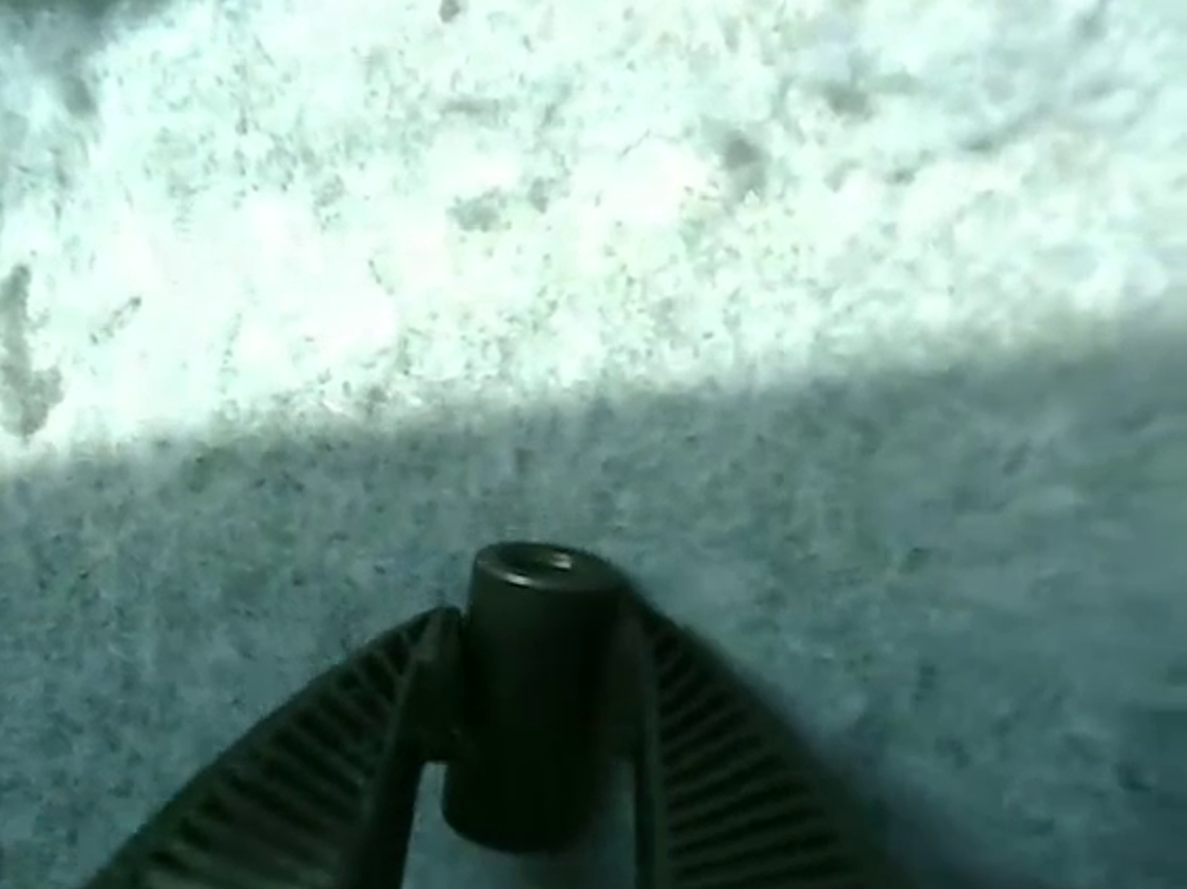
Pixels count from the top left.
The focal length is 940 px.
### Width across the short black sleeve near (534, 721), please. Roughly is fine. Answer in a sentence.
I'd estimate 17 millimeters.

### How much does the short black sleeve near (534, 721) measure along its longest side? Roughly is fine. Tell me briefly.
39 millimeters.

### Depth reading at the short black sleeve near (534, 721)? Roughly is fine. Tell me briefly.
About 114 millimeters from the camera.

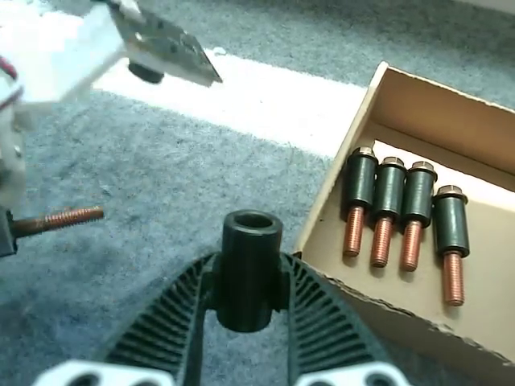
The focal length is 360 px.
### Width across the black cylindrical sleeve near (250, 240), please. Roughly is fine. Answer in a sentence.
I'd estimate 20 millimeters.

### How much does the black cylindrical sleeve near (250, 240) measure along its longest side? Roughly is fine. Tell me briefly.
40 millimeters.

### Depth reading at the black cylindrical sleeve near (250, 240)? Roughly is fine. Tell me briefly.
About 113 millimeters from the camera.

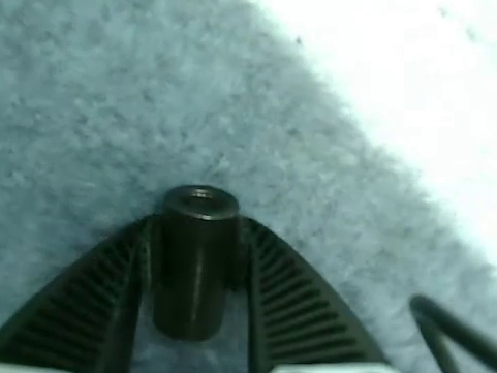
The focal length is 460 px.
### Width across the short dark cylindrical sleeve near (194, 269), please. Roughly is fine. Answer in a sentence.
I'd estimate 17 millimeters.

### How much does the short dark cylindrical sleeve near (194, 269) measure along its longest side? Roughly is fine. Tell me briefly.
36 millimeters.

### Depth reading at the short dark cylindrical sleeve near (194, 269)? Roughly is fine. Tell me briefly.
About 103 millimeters from the camera.

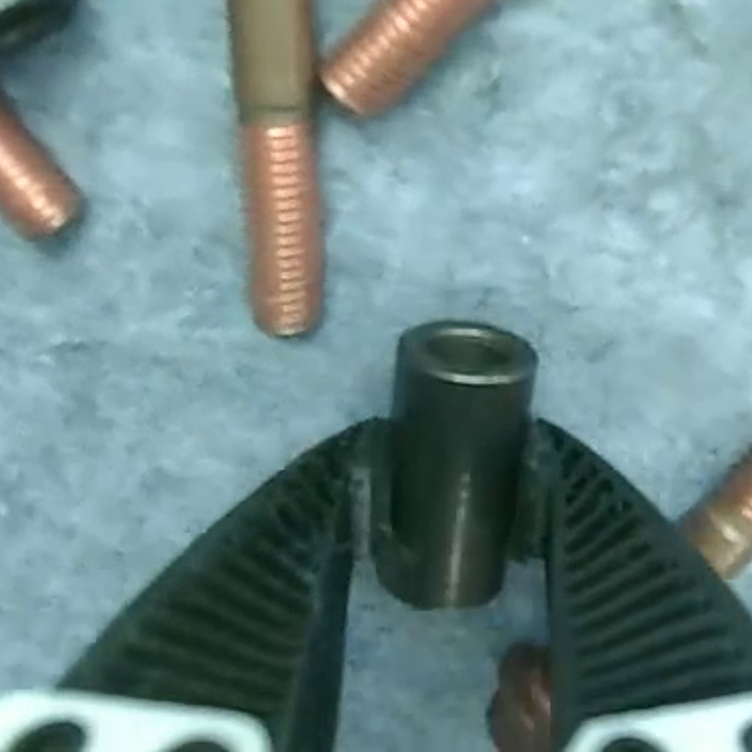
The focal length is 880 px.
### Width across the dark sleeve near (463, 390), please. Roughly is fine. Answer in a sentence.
I'd estimate 20 millimeters.

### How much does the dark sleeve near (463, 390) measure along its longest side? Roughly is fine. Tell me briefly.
35 millimeters.

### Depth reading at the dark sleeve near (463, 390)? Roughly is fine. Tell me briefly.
About 101 millimeters from the camera.

